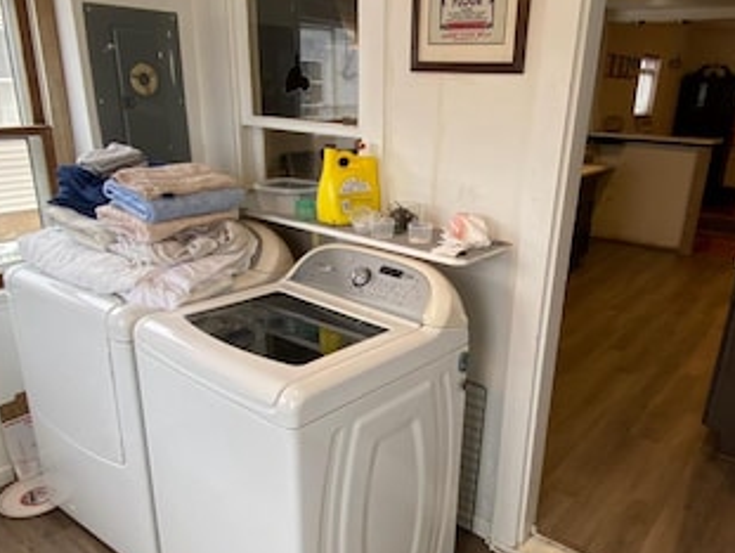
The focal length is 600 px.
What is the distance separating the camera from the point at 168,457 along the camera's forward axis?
5.46ft

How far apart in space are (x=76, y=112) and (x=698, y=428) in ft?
9.89

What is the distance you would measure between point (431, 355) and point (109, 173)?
51.5 inches

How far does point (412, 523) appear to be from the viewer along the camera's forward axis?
1.67 meters

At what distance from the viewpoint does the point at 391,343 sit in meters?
1.52

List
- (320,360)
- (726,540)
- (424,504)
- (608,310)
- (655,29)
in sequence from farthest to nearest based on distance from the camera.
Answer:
(655,29) → (608,310) → (726,540) → (424,504) → (320,360)

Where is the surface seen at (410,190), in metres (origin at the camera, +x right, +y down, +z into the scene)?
(0.15, -0.28, 2.06)

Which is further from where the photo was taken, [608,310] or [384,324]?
[608,310]

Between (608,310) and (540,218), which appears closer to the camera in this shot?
(540,218)

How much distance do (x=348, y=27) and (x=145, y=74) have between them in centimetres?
87

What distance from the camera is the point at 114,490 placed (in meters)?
1.94

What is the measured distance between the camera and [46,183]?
2497mm

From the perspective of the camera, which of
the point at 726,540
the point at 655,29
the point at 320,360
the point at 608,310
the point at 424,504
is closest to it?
the point at 320,360

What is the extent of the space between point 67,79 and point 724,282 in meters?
4.79

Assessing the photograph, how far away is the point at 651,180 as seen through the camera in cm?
573

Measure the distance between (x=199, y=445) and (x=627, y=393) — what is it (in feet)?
7.81

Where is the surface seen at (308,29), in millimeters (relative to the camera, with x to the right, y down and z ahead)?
(-205, -913, 2357)

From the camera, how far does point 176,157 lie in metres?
2.67

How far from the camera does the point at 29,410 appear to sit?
94.2 inches

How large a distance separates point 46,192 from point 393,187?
1.40 metres

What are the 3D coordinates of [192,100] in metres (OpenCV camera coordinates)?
(-0.72, -0.73, 2.68)

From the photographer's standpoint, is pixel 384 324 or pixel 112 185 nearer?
pixel 384 324

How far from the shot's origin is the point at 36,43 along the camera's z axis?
7.84 ft
